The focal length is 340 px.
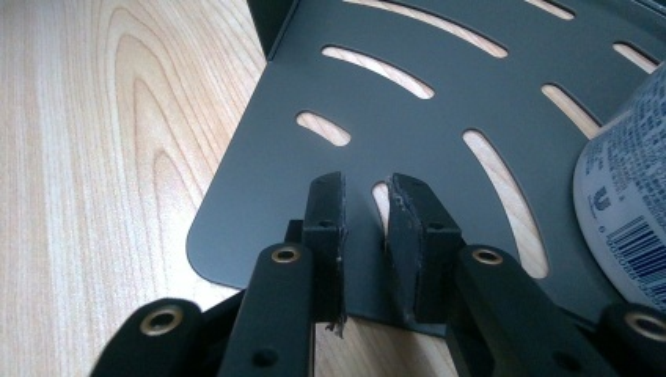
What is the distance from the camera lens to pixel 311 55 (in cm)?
15.7

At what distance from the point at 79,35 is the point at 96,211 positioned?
11.9cm

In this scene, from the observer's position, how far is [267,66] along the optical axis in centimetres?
15.7

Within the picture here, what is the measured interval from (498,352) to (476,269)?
0.053ft

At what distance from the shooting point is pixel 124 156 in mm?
140

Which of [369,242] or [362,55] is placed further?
[362,55]

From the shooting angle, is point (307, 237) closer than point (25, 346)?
Yes

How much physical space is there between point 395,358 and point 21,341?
0.379 ft

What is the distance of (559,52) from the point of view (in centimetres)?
14.4

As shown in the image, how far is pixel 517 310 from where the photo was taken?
54 millimetres

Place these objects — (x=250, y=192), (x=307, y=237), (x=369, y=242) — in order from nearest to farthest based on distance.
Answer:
(x=307, y=237), (x=369, y=242), (x=250, y=192)

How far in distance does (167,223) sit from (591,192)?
137 millimetres

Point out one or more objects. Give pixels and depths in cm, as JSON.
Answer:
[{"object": "shelf", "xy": [409, 118], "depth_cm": 13.4}, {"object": "barcode", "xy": [640, 248], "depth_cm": 8.2}]

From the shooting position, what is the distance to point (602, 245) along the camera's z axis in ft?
0.31

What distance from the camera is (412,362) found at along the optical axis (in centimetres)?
9.4

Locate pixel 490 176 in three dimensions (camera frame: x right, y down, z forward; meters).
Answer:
(0.055, -0.004, 0.118)

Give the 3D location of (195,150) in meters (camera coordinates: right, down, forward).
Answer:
(-0.055, -0.015, 0.138)

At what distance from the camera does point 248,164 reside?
0.13 m
